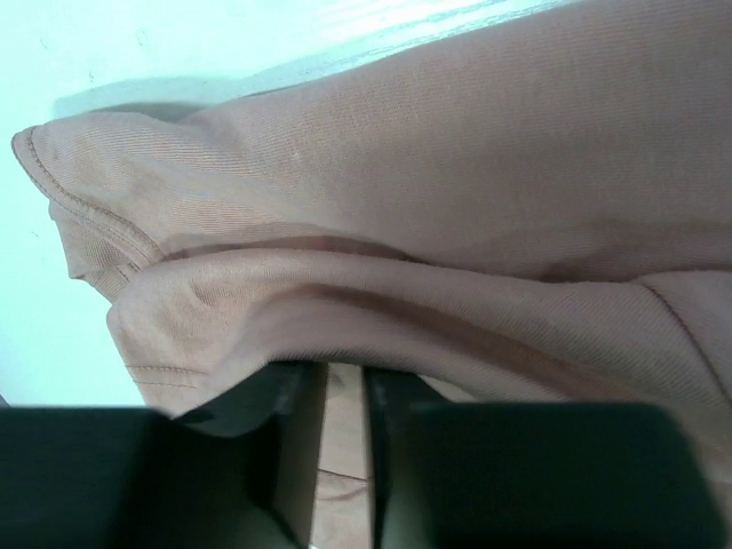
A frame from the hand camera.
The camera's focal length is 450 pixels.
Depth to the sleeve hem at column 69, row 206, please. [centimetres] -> It's 15.5 centimetres away.
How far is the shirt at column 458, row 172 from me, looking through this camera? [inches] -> It's 4.0 inches away.
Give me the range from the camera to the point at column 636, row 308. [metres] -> It's about 0.096 metres away.
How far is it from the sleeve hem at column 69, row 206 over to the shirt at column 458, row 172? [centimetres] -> Around 13.6 centimetres, point to point.
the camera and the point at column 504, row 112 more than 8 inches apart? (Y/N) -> N
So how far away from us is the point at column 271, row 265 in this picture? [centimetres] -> About 13.8 centimetres.
